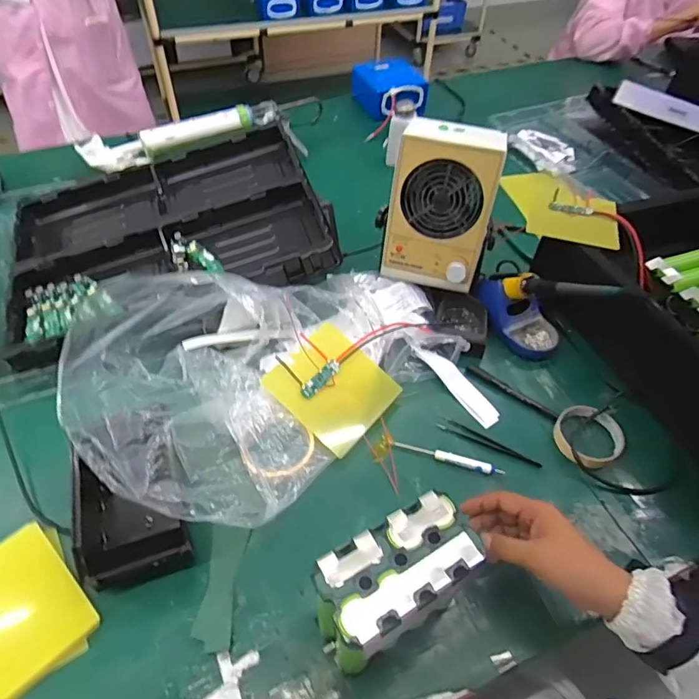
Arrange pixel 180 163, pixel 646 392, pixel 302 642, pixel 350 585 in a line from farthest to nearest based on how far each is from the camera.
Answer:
pixel 180 163 > pixel 646 392 > pixel 302 642 > pixel 350 585

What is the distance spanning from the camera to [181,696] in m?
0.44

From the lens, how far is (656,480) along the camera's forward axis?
679mm

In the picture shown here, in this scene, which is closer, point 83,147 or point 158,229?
point 158,229

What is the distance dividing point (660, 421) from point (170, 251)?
71.6cm

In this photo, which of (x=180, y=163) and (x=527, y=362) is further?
(x=180, y=163)

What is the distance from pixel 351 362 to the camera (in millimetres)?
651

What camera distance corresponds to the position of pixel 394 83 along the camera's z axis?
1105mm

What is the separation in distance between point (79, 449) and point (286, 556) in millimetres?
238

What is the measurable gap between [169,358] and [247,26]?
1.62 m

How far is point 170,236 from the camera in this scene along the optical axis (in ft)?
2.41

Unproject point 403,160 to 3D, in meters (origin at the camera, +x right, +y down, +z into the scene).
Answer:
(0.071, -0.249, 0.650)

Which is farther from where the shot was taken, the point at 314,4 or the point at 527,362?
the point at 314,4

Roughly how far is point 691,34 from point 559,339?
1212mm

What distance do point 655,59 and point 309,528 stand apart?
1559mm

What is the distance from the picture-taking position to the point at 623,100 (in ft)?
3.74

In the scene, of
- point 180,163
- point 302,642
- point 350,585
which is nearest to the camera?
point 350,585

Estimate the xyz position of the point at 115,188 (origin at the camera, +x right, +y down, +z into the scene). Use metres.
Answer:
(-0.395, -0.272, 0.833)

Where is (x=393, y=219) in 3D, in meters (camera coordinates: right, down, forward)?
(0.063, -0.186, 0.707)

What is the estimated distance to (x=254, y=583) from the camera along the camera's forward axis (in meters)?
0.51

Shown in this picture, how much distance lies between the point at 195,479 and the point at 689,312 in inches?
27.39

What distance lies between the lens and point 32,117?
138.2 centimetres

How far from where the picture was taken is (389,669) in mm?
472
